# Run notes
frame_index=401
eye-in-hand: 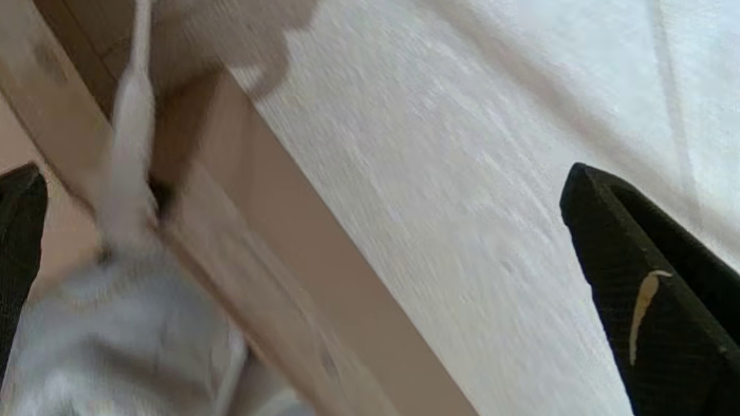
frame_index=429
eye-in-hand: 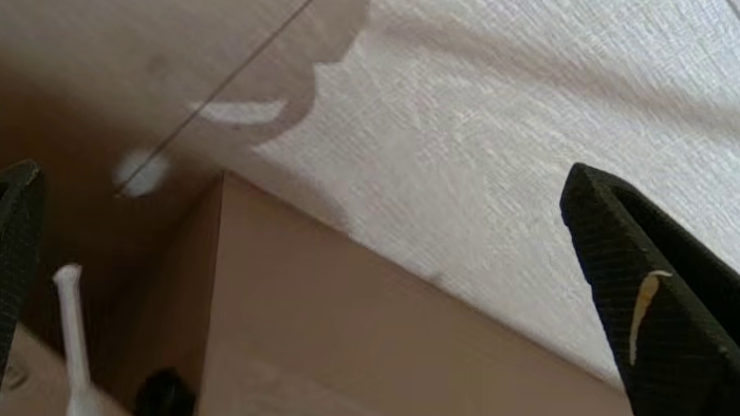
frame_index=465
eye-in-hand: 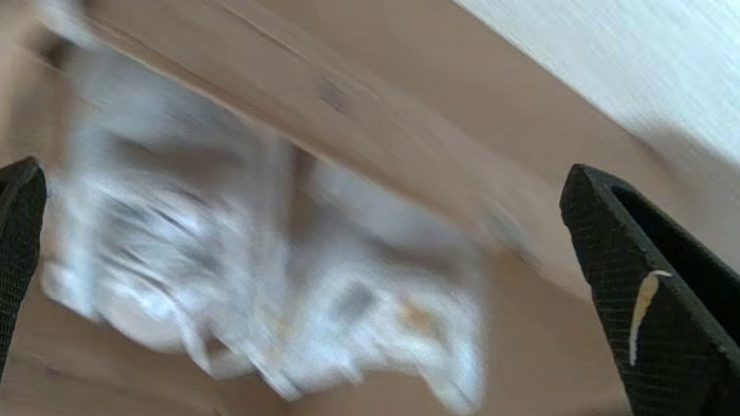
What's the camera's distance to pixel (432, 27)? about 11.8 inches
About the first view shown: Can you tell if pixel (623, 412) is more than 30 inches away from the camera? no
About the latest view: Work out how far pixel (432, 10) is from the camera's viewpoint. about 12.1 inches
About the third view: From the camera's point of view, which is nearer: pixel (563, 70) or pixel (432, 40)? pixel (432, 40)
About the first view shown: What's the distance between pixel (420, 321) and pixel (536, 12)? about 7.2 inches
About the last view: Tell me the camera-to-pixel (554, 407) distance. about 14.0 inches
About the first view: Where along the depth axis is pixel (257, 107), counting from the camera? about 12.9 inches
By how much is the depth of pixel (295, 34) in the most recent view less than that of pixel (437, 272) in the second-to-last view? 4.7 inches
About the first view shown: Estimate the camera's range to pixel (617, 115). about 14.0 inches
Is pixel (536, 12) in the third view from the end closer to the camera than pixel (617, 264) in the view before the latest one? no
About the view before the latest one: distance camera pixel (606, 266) about 4.7 inches
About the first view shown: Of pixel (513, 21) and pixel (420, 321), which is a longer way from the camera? pixel (420, 321)
